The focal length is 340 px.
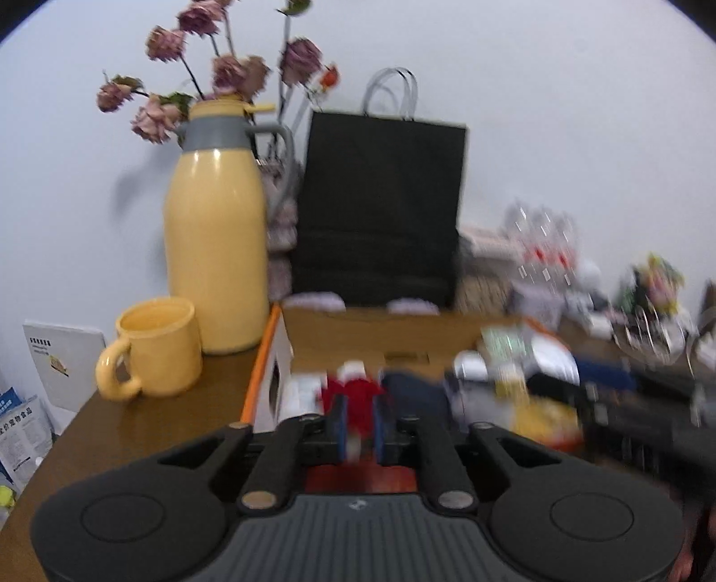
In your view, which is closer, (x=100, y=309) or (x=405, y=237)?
(x=405, y=237)

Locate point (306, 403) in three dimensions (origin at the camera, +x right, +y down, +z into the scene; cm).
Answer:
(-4.2, 9.1, 25.9)

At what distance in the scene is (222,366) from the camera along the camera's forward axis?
14.70 inches

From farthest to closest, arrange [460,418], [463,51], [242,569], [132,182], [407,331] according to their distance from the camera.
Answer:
[132,182] > [463,51] > [407,331] > [460,418] > [242,569]

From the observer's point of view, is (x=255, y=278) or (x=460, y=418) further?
(x=255, y=278)

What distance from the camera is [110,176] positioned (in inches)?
22.39

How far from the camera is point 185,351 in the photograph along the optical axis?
31.7cm

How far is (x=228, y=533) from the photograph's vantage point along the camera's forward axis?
0.044m

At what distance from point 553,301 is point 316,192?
461 millimetres

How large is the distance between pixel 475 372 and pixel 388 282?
0.899 ft

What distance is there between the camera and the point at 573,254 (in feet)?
1.976

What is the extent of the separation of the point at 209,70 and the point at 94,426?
2.072 ft

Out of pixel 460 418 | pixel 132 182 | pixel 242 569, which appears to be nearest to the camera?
pixel 242 569

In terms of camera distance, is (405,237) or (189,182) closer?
(189,182)

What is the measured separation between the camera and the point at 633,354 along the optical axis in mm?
479

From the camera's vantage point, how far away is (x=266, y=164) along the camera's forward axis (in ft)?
1.537

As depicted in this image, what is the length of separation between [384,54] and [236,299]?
0.519 m

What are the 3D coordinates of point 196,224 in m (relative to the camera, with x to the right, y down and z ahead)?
(-0.183, -0.079, 0.345)

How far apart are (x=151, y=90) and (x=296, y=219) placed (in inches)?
18.08

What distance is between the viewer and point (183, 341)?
1.021 ft

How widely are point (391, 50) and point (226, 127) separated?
38.3cm

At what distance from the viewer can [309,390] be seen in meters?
0.277

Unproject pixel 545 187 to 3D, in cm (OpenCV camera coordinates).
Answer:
(39.6, -23.0, 60.7)
